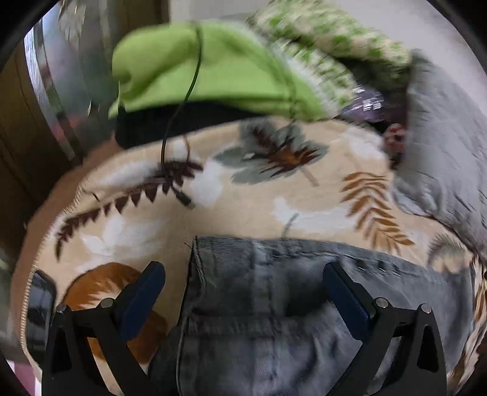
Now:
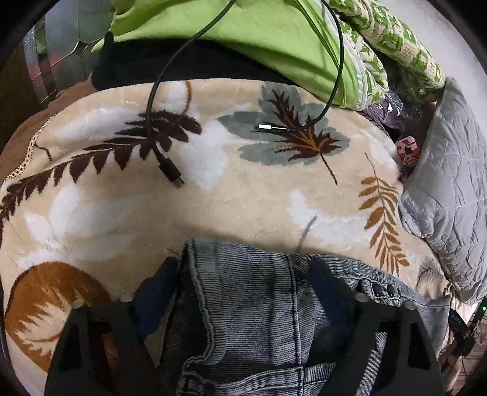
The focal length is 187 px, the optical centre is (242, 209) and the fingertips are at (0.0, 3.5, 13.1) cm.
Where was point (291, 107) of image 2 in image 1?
[267, 135]
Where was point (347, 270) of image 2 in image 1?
[322, 249]
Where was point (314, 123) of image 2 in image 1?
[290, 142]
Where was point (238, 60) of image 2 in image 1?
[218, 110]
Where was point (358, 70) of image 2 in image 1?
[312, 86]
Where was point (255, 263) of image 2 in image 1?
[240, 247]
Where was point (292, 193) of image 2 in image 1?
[276, 200]
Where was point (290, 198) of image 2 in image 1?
[274, 204]
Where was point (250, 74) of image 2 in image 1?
[228, 119]
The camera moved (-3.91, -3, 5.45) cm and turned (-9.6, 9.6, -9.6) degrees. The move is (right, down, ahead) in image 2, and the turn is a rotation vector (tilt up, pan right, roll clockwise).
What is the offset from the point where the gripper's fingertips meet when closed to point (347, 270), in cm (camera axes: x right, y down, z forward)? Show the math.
Same point in image 1: (322, 249)
Lens distortion: too large to triangulate
Depth by eye ≈ 13.9 cm
Right of the camera ≈ 9.2 cm
Down from the camera ≈ 5.4 cm
From the fingertips = (right, down, depth) − fingertips = (9.2, 5.4, 13.9) − (0.0, 3.5, 13.1) = (9.2, 1.9, 0.8) cm
Between the fingers? no
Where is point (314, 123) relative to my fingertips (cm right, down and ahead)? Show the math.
Same point in image 1: (290, 142)
Lens distortion: too large to triangulate
Depth by eye ≈ 20.3 cm
Right of the camera ≈ 9.0 cm
Down from the camera ≈ -10.7 cm
From the fingertips = (right, down, depth) − fingertips = (9.0, -10.7, 20.3) − (0.0, 3.5, 13.1) = (9.0, -14.2, 7.2) cm
Between the fingers? no
